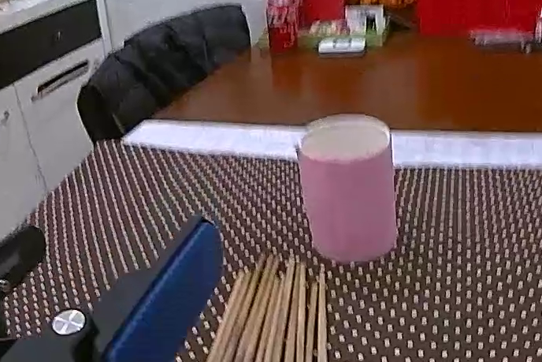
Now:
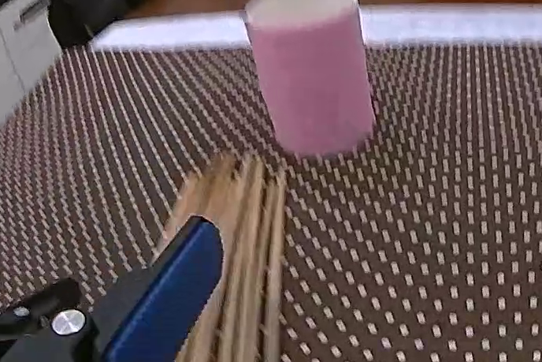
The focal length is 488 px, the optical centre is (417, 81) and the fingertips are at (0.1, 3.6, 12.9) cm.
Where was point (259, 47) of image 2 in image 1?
[306, 172]
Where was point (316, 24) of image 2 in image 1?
[360, 158]
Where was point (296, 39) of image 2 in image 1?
[343, 170]
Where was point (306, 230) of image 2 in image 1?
[346, 323]
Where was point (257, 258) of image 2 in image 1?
[305, 343]
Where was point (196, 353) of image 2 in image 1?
out of view
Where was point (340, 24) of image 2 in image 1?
[378, 158]
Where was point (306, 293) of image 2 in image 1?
out of view
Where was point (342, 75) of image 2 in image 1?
[375, 198]
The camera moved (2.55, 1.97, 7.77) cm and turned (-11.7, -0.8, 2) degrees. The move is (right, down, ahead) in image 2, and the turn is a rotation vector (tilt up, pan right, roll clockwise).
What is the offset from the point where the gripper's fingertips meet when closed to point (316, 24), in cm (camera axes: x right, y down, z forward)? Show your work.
Same point in image 1: (360, 158)
Lens distortion: small
Corrected for the turn = (360, 158) rotated by (11.7, 0.8, -2) degrees = (368, 59)
Parallax in x = 368 - 316 = 52 px
Pixels from centre = 368 - 417 = -49 px
Depth = (focal length · move right - pixels from centre · move ahead) / parallax = (488 · 2.55 - (-49) · 7.77) / 52 = (1244.4 - (-380.73)) / 52 = 1625.13 / 52 = 31.3 cm
Right of the camera ≈ -6.6 cm
Down from the camera ≈ -3.8 cm
From the fingertips = (right, down, depth) - fingertips = (-6.6, -3.8, 31.3) - (0.1, 3.6, 12.9) = (-6.7, -7.4, 18.4) cm
Between the fingers? no
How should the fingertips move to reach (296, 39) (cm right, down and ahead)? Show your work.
Same point in image 1: (343, 170)
Lens distortion: small
Corrected for the turn = (343, 170) rotated by (11.7, 0.8, -2) degrees = (353, 72)
Parallax in x = 353 - 296 = 57 px
Pixels from centre = 353 - 417 = -64 px
Depth = (focal length · move right - pixels from centre · move ahead) / parallax = (488 · 2.55 - (-64) · 7.77) / 57 = (1244.4 - (-497.28)) / 57 = 1741.68 / 57 = 30.6 cm
Right of the camera ≈ -7.8 cm
Down from the camera ≈ -2.7 cm
From the fingertips = (right, down, depth) - fingertips = (-7.8, -2.7, 30.6) - (0.1, 3.6, 12.9) = (-7.9, -6.3, 17.7) cm
Between the fingers? no
